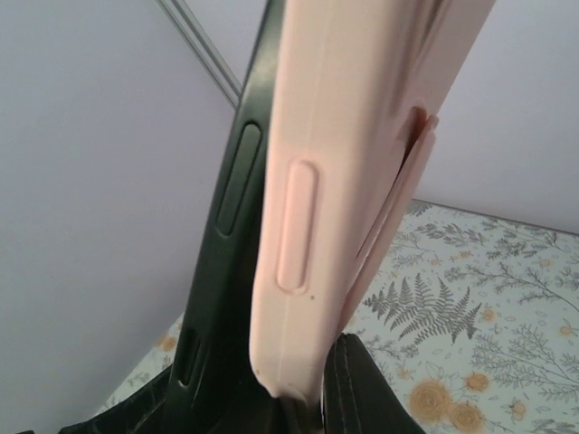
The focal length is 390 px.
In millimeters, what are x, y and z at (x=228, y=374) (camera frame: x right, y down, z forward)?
(-12, 30, 74)

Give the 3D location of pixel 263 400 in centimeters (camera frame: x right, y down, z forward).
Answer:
(-0.4, 3.0, 6.3)

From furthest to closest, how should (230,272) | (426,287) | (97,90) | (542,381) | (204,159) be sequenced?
1. (204,159)
2. (97,90)
3. (426,287)
4. (542,381)
5. (230,272)

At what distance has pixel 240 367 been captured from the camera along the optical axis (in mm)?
75

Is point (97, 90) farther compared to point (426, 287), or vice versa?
point (97, 90)

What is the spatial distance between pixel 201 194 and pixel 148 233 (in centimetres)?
12.3

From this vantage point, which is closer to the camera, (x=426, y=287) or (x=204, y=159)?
(x=426, y=287)

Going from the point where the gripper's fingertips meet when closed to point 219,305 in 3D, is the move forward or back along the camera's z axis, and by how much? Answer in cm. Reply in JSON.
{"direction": "back", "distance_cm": 2.8}

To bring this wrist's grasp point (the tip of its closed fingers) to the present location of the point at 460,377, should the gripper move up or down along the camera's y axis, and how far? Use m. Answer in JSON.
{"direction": "down", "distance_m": 0.143}

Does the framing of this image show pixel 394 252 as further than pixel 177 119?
No

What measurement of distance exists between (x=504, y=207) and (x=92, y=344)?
0.72 metres

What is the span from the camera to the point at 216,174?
2.578 feet

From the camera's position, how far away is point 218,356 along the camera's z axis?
0.233 ft

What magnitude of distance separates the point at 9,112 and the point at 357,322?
57.6 cm

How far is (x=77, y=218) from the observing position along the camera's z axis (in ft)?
2.14

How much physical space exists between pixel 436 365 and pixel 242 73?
0.58 metres

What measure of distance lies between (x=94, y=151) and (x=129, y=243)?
171 millimetres

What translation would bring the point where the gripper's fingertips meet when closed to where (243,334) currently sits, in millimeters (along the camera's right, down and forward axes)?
(-15, -13, -23)

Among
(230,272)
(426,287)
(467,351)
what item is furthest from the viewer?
(426,287)

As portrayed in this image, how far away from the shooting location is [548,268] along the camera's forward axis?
44.5 centimetres

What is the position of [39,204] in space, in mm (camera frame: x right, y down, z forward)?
(-387, -19, 616)

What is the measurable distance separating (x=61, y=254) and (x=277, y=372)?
69.3cm

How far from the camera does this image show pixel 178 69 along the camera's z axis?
2.290ft

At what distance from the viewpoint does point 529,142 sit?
40.9 cm

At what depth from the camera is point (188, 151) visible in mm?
742

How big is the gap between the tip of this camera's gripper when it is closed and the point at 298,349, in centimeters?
3.5

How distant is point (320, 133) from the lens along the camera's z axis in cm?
5.0
